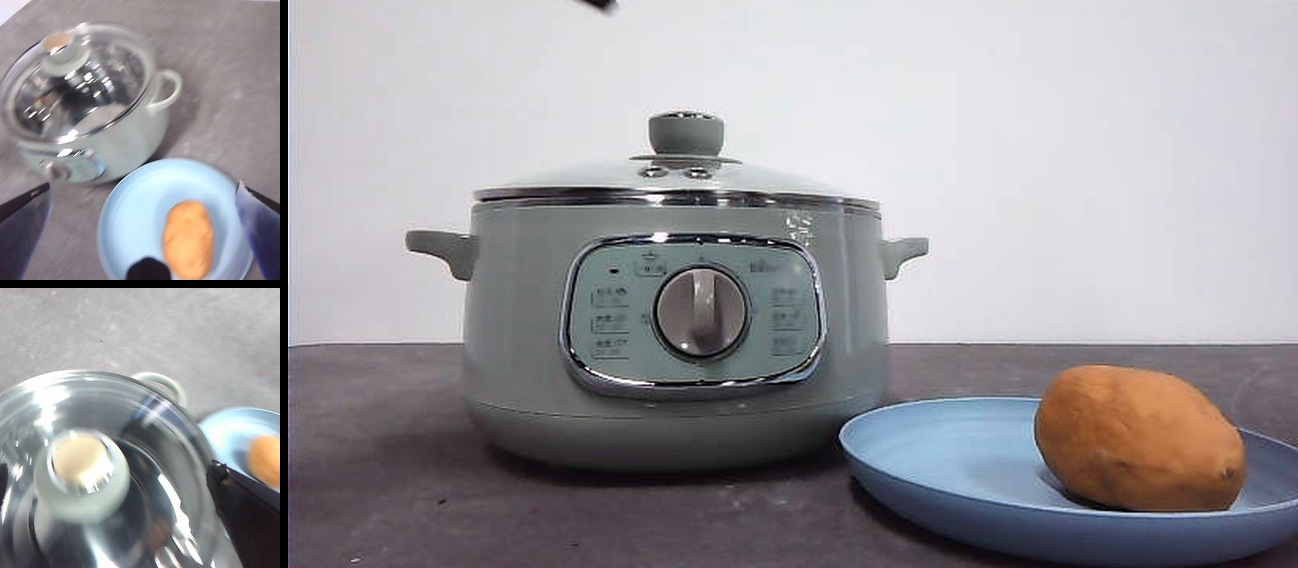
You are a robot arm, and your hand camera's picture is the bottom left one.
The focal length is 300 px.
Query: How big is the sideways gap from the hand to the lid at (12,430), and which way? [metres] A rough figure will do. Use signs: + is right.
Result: -0.09
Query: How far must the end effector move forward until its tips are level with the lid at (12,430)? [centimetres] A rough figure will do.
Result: 14
